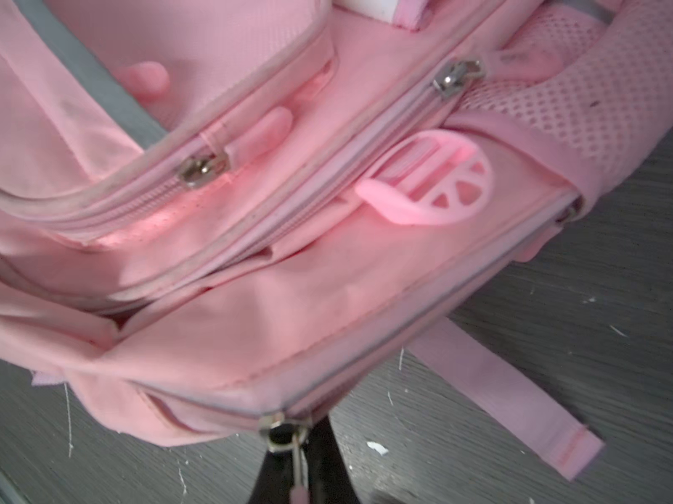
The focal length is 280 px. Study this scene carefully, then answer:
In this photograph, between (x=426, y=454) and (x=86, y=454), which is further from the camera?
(x=86, y=454)

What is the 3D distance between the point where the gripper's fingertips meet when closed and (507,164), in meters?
0.101

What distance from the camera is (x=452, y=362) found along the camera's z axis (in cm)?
17.9

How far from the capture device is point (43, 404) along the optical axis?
262 millimetres

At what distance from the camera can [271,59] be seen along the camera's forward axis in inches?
3.42

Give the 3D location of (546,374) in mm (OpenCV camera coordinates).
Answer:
(113, 63, 169)

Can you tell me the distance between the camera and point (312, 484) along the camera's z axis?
0.063 metres

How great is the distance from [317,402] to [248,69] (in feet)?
0.329

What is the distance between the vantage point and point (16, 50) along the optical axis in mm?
91

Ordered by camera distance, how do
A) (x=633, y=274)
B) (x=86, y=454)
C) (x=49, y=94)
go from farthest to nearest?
(x=86, y=454), (x=633, y=274), (x=49, y=94)

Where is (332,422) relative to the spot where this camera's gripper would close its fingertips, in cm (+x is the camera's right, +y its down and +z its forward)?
(0.8, 5.7, 9.9)

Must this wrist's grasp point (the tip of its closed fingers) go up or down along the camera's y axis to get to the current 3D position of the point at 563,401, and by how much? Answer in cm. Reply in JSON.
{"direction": "down", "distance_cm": 2.4}

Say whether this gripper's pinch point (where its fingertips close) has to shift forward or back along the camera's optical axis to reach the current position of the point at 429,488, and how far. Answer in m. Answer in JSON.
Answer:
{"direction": "forward", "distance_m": 0.081}

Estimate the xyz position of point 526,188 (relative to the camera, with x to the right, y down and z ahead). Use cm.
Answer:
(5.8, -1.8, 9.6)

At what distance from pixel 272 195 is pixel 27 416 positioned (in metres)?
0.404

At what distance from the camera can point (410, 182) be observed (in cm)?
9.3

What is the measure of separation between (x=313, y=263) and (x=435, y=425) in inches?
5.67

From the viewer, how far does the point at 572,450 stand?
0.532ft

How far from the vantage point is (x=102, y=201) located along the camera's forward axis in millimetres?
77

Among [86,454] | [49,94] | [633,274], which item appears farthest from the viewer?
[86,454]

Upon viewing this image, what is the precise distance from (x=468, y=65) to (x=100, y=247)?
136mm

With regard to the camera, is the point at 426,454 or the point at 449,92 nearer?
the point at 449,92

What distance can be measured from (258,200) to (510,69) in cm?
9.4

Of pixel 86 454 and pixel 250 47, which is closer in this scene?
pixel 250 47

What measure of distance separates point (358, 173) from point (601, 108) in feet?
0.248

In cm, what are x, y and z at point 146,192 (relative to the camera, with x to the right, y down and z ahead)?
(-5.8, -1.7, 8.0)

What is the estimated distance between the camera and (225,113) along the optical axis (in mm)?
81
